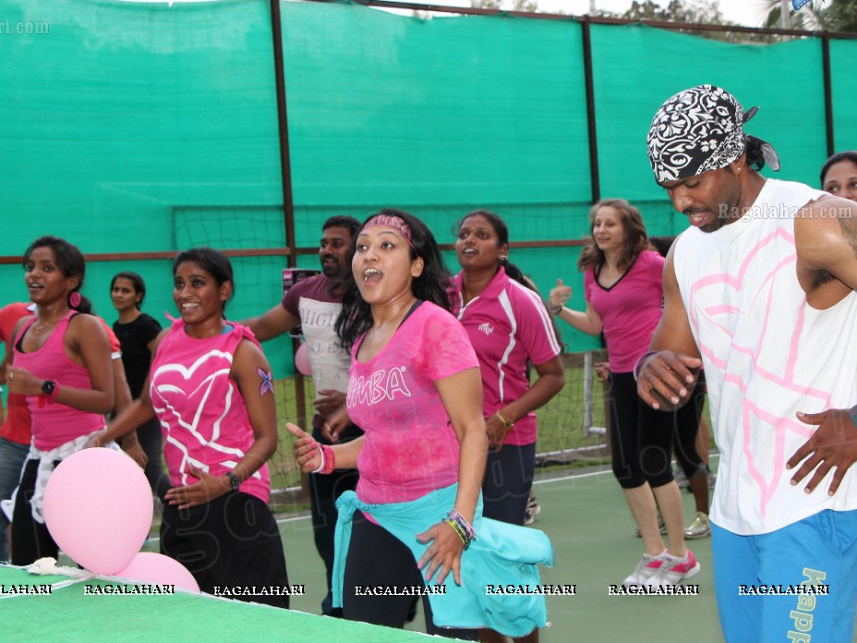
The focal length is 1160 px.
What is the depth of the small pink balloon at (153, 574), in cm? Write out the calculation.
Opposite edges: (116, 574), (200, 590)
True size: about 30.8 cm
Apparent size = sqrt((200 - 116)^2 + (590 - 574)^2) = 86 px
Distance = focal length * true size / apparent size = 1160 * 30.8 / 86 = 415.4 cm
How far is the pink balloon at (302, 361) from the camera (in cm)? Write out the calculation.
Opposite edges: (302, 342), (309, 376)
True size: about 20.2 cm
Apparent size = sqrt((309 - 302)^2 + (376 - 342)^2) = 35 px
Distance = focal length * true size / apparent size = 1160 * 20.2 / 35 = 669.5 cm
